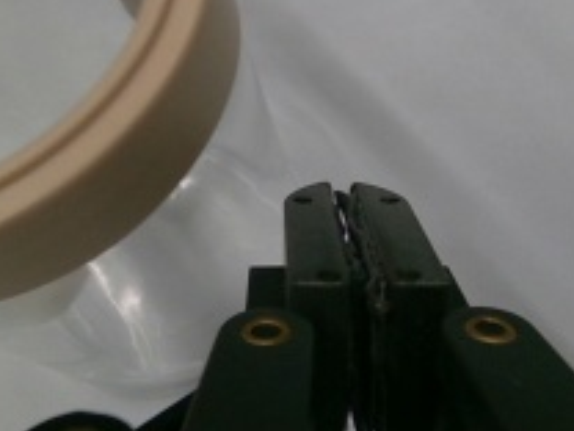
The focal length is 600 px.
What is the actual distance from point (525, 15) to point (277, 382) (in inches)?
6.40

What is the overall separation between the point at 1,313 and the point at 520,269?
0.14 m

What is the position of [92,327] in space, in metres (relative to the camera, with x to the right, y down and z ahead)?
(-0.052, 0.030, 0.163)

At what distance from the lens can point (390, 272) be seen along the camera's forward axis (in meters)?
0.08

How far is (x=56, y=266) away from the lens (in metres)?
0.08

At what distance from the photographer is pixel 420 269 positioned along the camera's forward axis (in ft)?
0.25

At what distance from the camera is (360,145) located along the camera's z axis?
0.569 ft

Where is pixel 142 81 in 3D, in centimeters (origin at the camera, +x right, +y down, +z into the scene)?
(-1.8, -1.7, 7.5)

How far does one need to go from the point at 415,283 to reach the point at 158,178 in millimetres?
36

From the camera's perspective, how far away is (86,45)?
0.697ft

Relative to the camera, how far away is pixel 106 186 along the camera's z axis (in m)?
0.07

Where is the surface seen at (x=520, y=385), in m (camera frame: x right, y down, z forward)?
(0.023, 0.017, 0.060)

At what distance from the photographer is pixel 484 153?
0.17 metres

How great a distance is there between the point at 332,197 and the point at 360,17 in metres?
0.11

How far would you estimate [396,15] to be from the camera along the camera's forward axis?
19.2 cm

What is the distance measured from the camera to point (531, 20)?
0.594ft

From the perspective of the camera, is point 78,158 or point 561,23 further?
point 561,23

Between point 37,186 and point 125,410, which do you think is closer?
point 37,186

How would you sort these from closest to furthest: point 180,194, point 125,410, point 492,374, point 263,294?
point 492,374, point 263,294, point 125,410, point 180,194

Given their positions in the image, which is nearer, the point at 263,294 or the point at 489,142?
the point at 263,294

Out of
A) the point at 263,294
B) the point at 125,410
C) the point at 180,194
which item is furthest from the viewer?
the point at 180,194

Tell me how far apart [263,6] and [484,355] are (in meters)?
0.17
